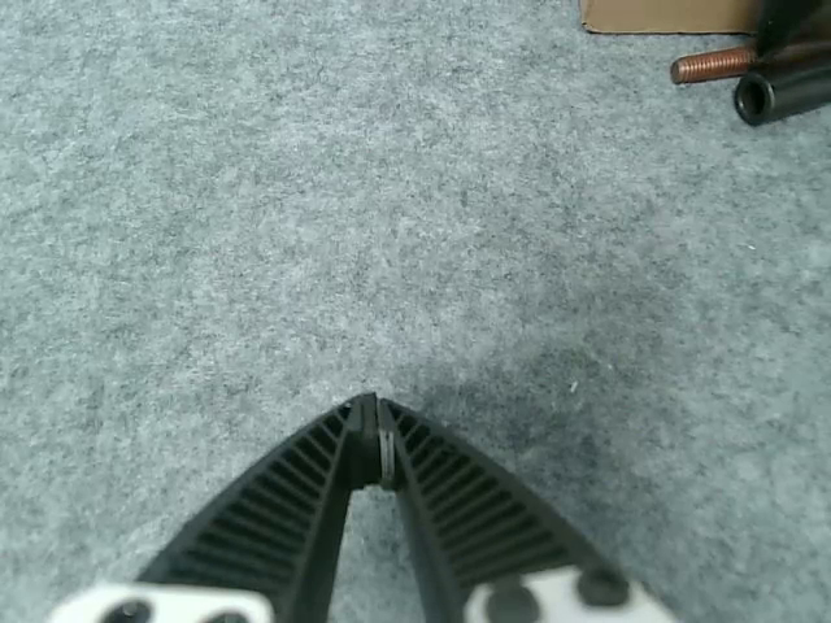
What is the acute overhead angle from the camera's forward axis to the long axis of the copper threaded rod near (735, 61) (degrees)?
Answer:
85 deg.
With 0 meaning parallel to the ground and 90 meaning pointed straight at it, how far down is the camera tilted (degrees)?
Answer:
65 deg.
